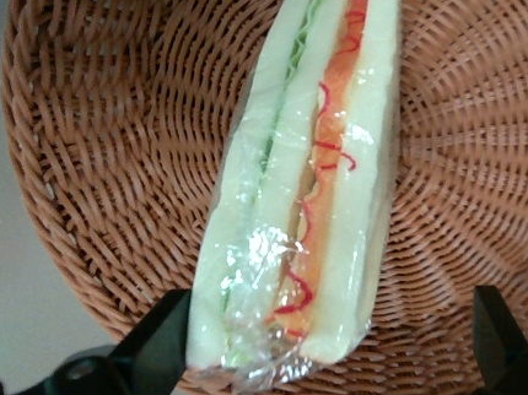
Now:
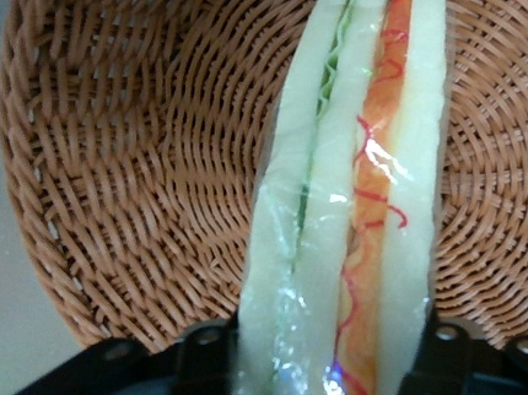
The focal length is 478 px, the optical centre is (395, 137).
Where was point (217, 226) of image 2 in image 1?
[198, 190]
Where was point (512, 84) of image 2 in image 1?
[453, 59]
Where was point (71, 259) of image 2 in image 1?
[67, 216]
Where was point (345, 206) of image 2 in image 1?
[304, 150]
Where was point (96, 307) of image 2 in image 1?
[90, 259]
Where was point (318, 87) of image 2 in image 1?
[288, 57]
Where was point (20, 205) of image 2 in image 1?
[20, 167]
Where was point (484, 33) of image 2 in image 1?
[428, 16]
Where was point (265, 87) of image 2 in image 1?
[240, 64]
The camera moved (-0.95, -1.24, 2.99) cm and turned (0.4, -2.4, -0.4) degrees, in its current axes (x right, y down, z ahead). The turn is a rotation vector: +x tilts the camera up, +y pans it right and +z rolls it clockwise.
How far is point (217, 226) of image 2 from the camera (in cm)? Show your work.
Match in image 1: (198, 190)
Lens distortion: small
With the camera's turn undone = (198, 190) rotated by (-0.4, 2.4, 0.4) degrees = (221, 191)
Parallax in y = 191 - 226 = -35 px
Pixels from centre = 191 - 137 = 54 px
Depth = (focal length * move down - pixels from centre * move ahead) / parallax = (478 * (-1.24) - 54 * 2.99) / (-35) = (-592.72 - 161.46) / (-35) = -754.18 / (-35) = 21.5 cm
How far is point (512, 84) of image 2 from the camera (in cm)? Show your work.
Match in image 1: (453, 59)
Lens distortion: small
With the camera's turn undone = (453, 59) rotated by (-0.4, 2.4, 0.4) degrees = (474, 62)
Parallax in x = 474 - 512 = -38 px
Pixels from centre = 474 - 395 = 79 px
Depth = (focal length * move right - pixels from centre * move ahead) / parallax = (478 * (-0.95) - 79 * 2.99) / (-38) = (-454.1 - 236.21) / (-38) = -690.31 / (-38) = 18.2 cm
